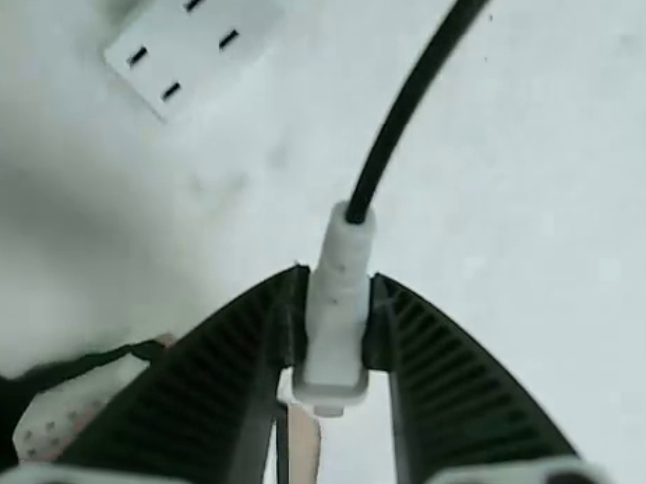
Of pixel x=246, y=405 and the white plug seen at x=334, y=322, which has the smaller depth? pixel x=246, y=405
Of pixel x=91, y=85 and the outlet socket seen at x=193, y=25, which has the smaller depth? the outlet socket seen at x=193, y=25
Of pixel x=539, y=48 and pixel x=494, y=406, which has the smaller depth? pixel x=494, y=406
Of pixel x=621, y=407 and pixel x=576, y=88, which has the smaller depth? pixel x=576, y=88
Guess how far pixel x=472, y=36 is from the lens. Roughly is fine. around 178 millimetres
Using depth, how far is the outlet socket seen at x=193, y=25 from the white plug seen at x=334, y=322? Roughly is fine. around 91 millimetres
